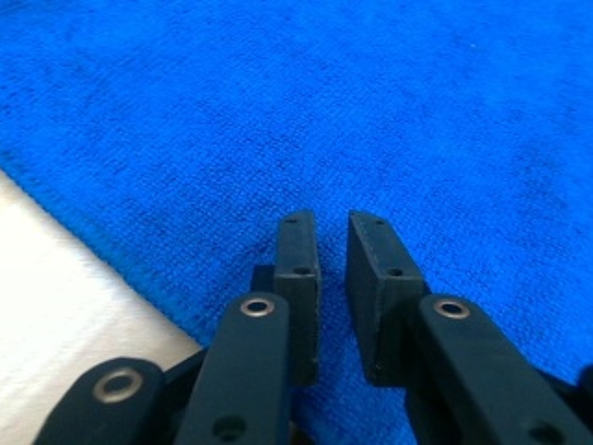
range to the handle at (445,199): Not in the image
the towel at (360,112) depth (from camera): 0.17 m
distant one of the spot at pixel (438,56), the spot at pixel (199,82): The spot at pixel (438,56)
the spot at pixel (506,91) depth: 0.19 m
